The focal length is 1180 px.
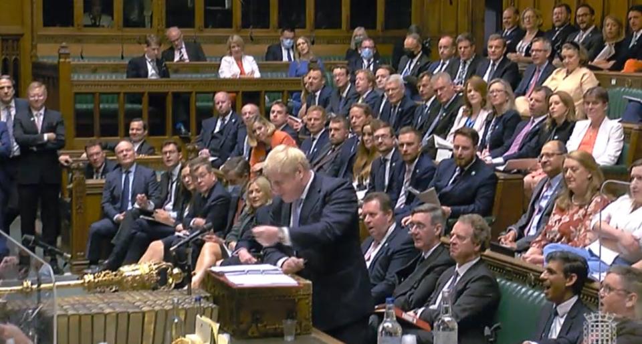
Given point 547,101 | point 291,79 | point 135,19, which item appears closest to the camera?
point 547,101

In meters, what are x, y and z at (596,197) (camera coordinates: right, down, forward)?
(1.36, 0.12, 5.84)

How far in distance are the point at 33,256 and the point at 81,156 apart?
7689 mm

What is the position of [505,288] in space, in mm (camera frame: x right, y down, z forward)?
(804, 508, 5141)

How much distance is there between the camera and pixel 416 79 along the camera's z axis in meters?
10.9

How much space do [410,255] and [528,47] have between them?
17.9 ft

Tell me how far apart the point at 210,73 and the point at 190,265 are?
788 cm

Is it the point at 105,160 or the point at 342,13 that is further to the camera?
the point at 342,13

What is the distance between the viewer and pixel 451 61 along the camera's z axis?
10609 millimetres

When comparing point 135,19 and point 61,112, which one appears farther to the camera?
point 135,19

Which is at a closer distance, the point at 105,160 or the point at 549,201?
the point at 549,201

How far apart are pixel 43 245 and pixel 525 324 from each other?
12.1 ft

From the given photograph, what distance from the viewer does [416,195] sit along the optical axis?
7445mm

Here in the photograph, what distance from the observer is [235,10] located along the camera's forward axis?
47.1 ft

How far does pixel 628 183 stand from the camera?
572 cm

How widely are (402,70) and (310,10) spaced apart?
319cm

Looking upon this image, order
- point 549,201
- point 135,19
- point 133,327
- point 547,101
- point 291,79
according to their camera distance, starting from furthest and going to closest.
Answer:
point 135,19 → point 291,79 → point 547,101 → point 549,201 → point 133,327

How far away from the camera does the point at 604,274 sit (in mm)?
4871

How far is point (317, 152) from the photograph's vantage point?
30.2 feet

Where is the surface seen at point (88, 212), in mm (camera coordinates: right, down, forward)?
(-1858, 323, 9445)

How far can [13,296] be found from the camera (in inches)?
109

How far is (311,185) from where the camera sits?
470 centimetres

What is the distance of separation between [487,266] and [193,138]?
6440 mm
